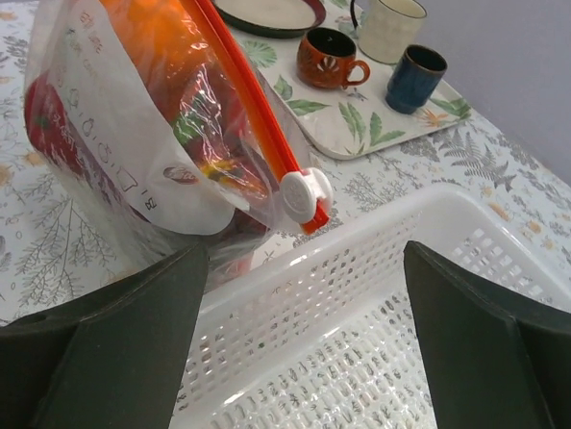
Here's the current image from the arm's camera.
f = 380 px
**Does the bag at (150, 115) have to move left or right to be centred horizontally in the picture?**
right

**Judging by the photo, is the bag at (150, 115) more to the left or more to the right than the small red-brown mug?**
left

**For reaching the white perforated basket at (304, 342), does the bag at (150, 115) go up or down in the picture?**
down

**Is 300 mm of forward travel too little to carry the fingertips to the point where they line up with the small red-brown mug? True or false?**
true

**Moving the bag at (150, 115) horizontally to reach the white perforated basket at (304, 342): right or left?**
right

